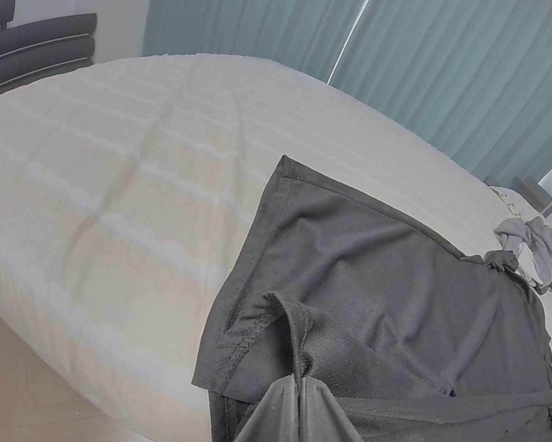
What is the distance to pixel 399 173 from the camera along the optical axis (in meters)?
0.485

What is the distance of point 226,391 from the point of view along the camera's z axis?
0.340 ft

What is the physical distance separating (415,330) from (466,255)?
0.882 feet

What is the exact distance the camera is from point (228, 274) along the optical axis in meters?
0.171

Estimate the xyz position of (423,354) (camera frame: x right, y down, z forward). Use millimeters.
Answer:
(130, 114, 161)

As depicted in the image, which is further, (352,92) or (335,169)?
(352,92)

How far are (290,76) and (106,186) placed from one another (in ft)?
3.107

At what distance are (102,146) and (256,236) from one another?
212 mm

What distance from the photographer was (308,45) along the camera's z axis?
54.53 inches

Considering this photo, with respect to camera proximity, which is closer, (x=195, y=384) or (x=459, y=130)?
(x=195, y=384)

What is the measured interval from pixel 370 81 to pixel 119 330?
1.736 metres

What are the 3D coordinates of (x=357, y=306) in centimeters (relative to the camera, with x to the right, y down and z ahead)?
(6.7, 6.9, 17.7)

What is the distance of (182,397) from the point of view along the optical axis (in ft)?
0.359

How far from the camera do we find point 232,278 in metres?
0.166

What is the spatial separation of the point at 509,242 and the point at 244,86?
0.807 m

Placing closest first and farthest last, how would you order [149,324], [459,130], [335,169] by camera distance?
1. [149,324]
2. [335,169]
3. [459,130]

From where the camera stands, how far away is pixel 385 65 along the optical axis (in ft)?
4.192

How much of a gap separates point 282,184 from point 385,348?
0.669ft

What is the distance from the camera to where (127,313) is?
131mm

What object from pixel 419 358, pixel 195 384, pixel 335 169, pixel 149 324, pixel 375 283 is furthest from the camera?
pixel 335 169

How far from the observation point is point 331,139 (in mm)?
467

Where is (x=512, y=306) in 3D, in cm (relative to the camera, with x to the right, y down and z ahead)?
(42.0, 13.3, 27.5)

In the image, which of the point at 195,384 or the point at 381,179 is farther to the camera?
the point at 381,179
